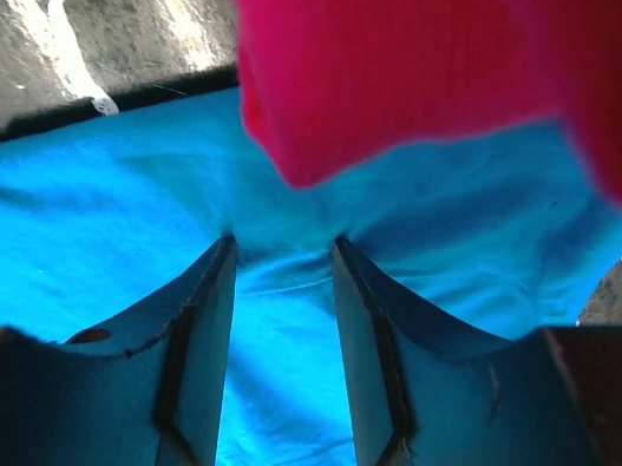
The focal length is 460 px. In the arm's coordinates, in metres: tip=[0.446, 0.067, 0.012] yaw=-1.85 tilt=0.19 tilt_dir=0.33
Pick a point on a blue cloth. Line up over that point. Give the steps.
Blue cloth: pixel (43, 233)
Going straight down, the gripper lands at: (282, 248)
Gap right in the picture ≈ -0.072 m
Gap up in the picture ≈ 0.009 m
Picture right, in the arm's axes = (cos(yaw), sin(yaw)) = (cos(-1.85), sin(-1.85)) = (-0.276, -0.961)
Picture up, in the arm's axes = (-sin(yaw), cos(yaw)) = (0.961, -0.276)
Move = gap right × picture right + gap up × picture up = -0.072 × (-0.276, -0.961) + 0.009 × (0.961, -0.276) = (0.029, 0.067) m
New position = tip + move = (0.446, 0.067) + (0.029, 0.067) = (0.475, 0.134) m
Length of the move = √(0.029² + 0.067²) = 0.073 m
Lined up before the move (within 0.02 m)? 0.073 ≥ 0.02, so no
